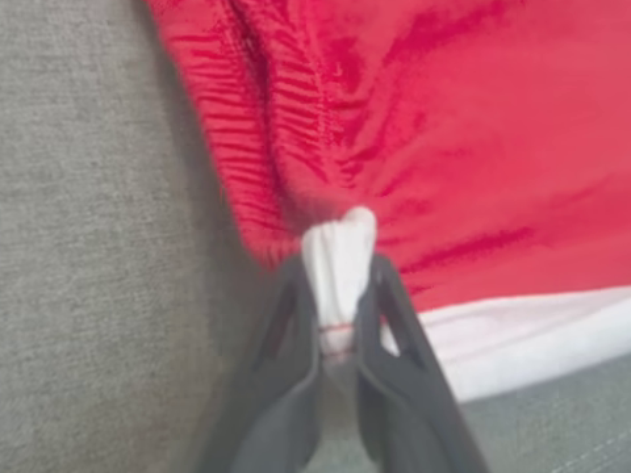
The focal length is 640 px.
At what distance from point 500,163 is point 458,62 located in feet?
0.111

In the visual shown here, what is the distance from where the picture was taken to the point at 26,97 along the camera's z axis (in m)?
0.144

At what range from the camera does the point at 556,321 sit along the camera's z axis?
0.127 m

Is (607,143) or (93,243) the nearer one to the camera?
(93,243)

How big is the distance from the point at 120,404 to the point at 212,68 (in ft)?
0.248

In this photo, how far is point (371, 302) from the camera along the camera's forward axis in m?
0.088

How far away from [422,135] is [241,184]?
1.81 inches

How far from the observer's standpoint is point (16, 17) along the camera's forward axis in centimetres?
15.0

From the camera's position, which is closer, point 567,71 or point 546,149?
point 546,149

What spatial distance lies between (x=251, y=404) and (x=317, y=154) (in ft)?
0.234

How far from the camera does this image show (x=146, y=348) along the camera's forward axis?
0.139m

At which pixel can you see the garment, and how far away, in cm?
[506,53], 18.4 cm

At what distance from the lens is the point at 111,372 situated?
0.135m

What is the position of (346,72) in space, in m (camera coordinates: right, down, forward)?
(0.007, -0.039, 0.155)

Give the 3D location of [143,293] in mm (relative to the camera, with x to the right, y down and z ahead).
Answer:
(-37, 13, 142)

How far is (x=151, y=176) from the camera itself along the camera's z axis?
5.96 inches

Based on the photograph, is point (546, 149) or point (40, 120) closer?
point (40, 120)

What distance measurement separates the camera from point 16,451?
0.402ft
